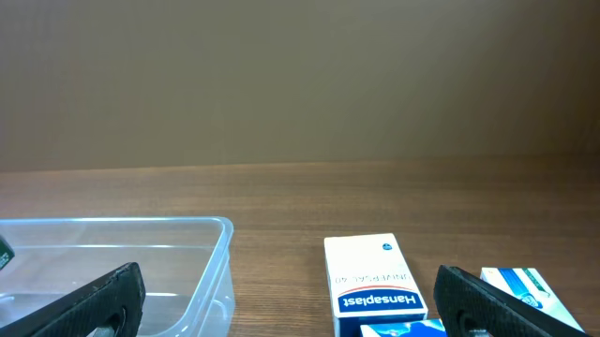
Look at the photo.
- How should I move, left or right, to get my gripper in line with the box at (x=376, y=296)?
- right
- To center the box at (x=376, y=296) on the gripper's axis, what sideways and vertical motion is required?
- 2.8 inches to the right; 5.8 inches down
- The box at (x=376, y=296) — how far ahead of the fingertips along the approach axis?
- 5.1 inches
